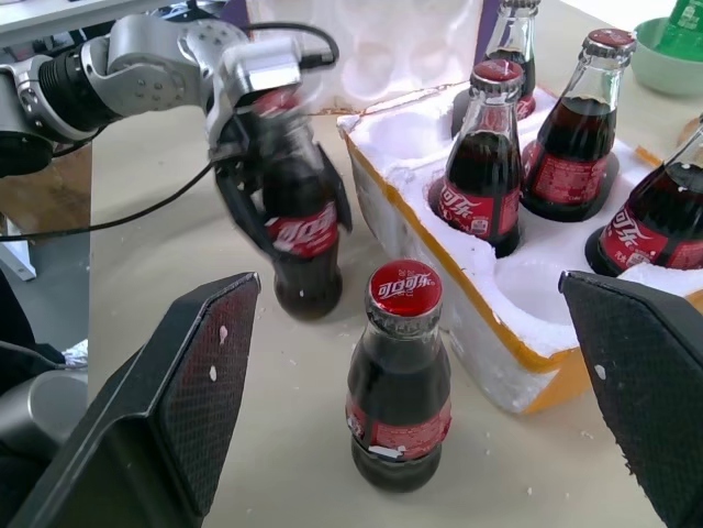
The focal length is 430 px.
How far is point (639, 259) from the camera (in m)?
0.252
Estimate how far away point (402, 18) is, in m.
0.466
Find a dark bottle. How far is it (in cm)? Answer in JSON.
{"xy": [657, 226], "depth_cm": 23.8}
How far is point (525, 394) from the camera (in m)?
0.253
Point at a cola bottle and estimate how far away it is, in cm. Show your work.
Position in the image: (399, 407)
Edges: (348, 376), (450, 374)
Apparent size = sqrt((450 - 348)^2 + (376 - 374)^2) = 102 px
Real size ≈ 4.7 cm
Depth = focal length * real size / apparent size = 430 * 4.7 / 102 = 19.8 cm
